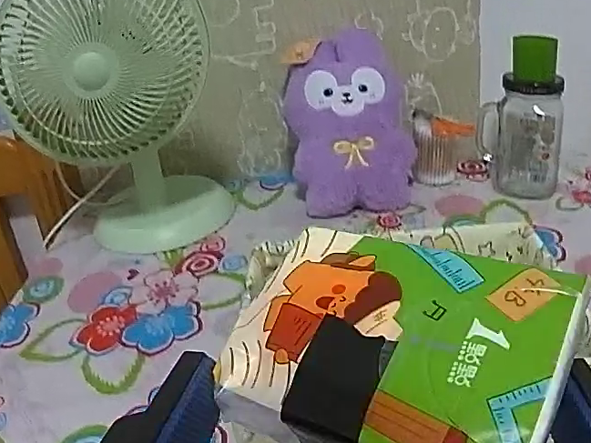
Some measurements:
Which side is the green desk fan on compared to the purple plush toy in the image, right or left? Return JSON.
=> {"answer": "left"}
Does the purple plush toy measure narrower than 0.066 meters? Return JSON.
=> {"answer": false}
